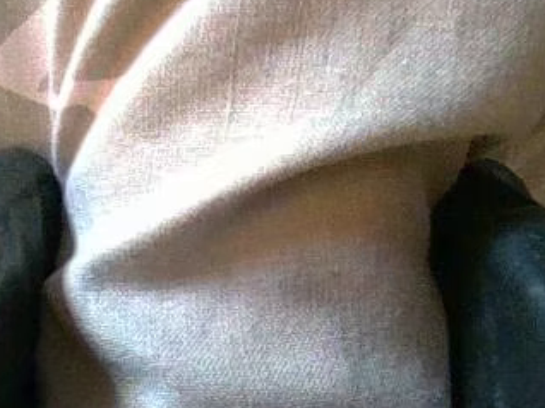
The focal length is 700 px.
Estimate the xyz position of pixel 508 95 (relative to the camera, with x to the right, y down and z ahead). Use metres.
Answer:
(0.023, -0.011, 0.071)

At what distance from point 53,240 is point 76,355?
15 mm

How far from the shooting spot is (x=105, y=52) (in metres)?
0.077

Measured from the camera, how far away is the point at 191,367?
0.223 feet

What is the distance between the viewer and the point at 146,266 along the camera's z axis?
7.1 centimetres

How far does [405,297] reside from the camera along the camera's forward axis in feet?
0.237

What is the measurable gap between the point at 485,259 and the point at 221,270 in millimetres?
27

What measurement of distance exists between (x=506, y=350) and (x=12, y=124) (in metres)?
0.066

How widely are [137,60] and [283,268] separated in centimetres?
2.8

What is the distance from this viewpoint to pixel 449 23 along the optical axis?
6.9 centimetres

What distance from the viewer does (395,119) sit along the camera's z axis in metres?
0.068

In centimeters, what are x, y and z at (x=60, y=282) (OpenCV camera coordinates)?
(-2.4, 0.9, 7.5)

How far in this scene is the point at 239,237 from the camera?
7.0 cm

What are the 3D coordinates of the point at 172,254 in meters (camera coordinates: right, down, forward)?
(-0.010, 0.005, 0.070)

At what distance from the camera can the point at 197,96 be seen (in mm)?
72

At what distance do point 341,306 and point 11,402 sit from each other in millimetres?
34

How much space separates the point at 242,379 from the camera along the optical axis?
0.067 meters

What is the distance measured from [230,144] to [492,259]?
1.14 inches
